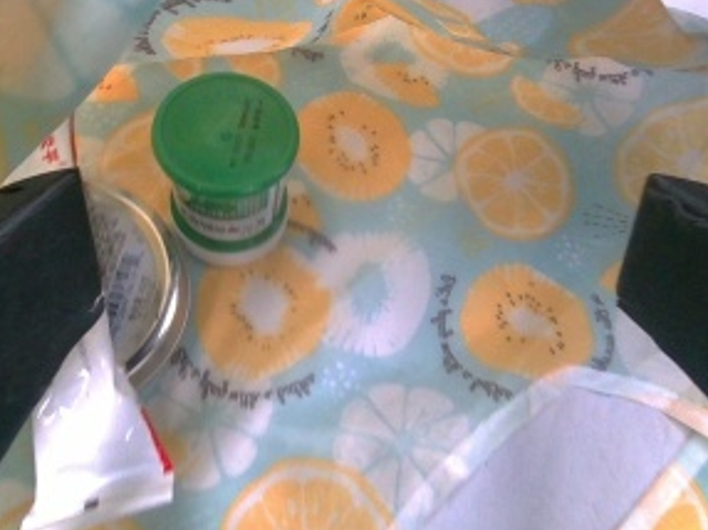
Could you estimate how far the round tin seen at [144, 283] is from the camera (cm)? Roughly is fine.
16 centimetres
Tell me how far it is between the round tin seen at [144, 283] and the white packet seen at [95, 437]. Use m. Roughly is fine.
0.06 metres
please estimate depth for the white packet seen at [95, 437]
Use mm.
100 millimetres
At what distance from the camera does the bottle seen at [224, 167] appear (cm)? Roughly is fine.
15 centimetres
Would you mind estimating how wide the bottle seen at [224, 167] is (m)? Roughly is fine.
0.03 metres
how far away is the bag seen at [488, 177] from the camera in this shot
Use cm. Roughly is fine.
21 centimetres
